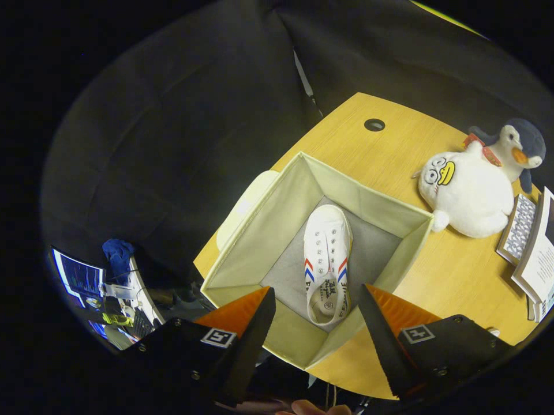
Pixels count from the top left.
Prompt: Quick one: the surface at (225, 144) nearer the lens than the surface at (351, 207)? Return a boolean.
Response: False

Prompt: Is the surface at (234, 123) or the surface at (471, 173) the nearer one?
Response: The surface at (471, 173).

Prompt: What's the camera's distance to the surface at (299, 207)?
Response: 32.1 centimeters.

